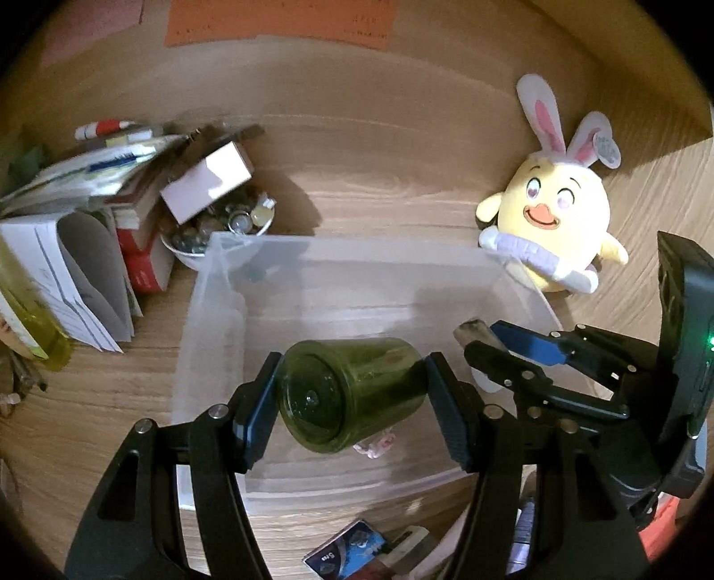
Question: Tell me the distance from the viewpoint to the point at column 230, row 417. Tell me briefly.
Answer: 0.071 metres from the camera.

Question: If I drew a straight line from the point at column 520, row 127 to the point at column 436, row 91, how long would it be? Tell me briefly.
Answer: 0.140 metres

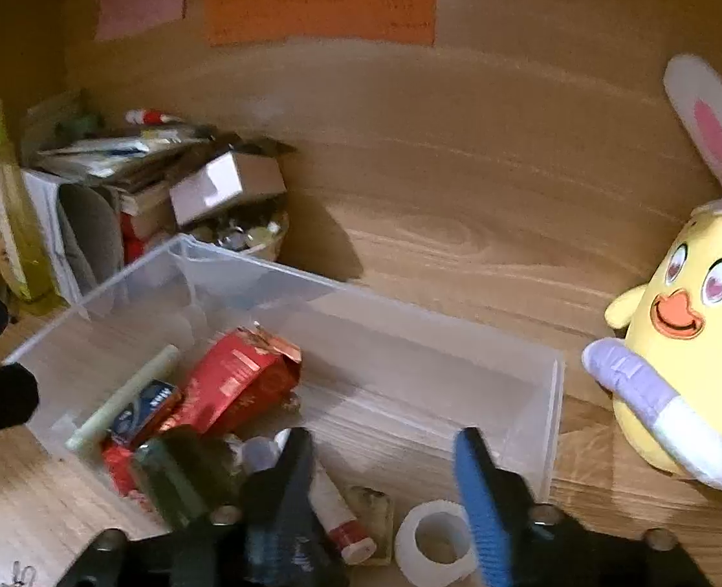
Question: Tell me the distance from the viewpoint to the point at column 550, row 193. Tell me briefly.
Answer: 0.273 metres from the camera.

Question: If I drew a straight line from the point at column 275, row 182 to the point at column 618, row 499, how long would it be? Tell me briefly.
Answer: 0.355 metres

